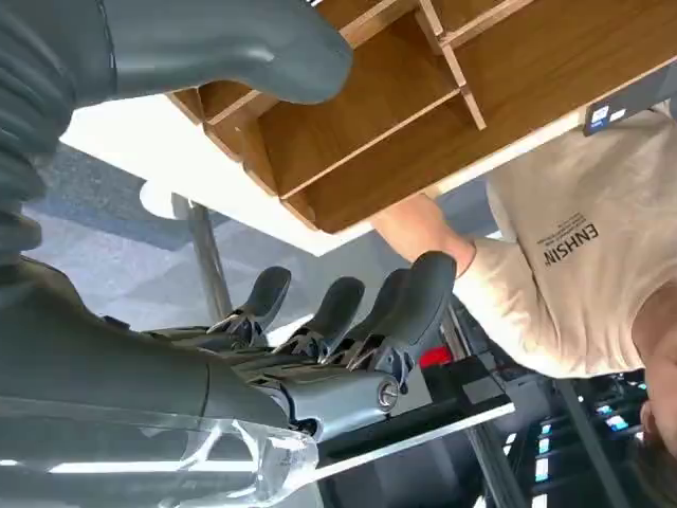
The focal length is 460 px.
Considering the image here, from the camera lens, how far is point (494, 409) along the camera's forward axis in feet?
2.858

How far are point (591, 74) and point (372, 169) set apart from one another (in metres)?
0.106

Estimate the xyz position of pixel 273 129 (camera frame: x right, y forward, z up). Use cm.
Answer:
(-3.2, 22.5, 6.1)

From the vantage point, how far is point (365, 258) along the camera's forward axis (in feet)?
3.674

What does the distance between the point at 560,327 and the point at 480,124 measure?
0.540 meters

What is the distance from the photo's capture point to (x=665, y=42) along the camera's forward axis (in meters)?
0.183

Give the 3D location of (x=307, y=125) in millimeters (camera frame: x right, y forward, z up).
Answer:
(-15, 218, 61)

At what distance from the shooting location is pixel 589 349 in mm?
640

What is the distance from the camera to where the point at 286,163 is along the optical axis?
0.218 m

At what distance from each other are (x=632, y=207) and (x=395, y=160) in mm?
569

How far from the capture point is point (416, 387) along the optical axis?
3.407ft

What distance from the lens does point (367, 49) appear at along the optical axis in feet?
0.709

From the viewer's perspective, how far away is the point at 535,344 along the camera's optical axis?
2.144ft

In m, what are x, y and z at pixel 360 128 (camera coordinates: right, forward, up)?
(0.010, 0.208, 0.057)

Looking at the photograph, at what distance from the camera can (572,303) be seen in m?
0.652
